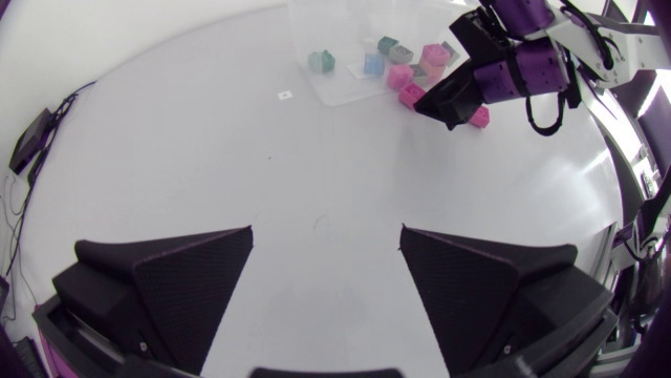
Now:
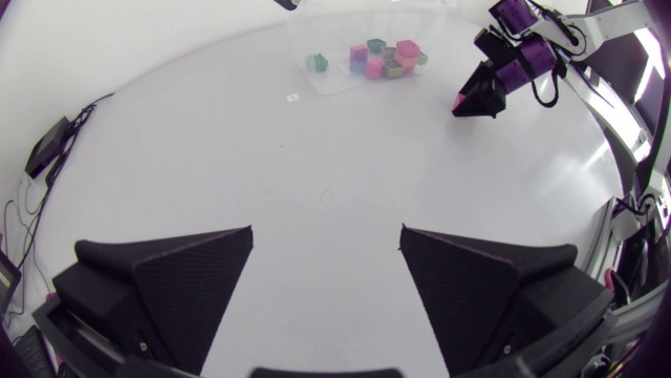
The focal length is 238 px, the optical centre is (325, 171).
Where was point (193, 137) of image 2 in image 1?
[171, 139]
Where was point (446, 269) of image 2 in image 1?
on the gripper
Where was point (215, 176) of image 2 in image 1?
[193, 192]
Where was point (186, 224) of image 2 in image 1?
hidden
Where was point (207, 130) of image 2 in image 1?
[186, 132]
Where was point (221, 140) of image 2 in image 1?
[201, 145]
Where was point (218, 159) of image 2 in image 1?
[197, 169]
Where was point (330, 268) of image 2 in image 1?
[323, 310]
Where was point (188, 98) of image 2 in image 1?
[168, 90]
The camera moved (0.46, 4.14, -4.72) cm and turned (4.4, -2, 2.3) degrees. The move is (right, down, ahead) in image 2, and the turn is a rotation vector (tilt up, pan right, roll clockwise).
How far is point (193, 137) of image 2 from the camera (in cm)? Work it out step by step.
In image 1: (171, 139)
Lens distortion: too large to triangulate
Estimated depth ≈ 33.9 cm
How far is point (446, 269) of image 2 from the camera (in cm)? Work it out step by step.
In image 1: it moves with the camera, so can't triangulate
Estimated depth ≈ 6.8 cm
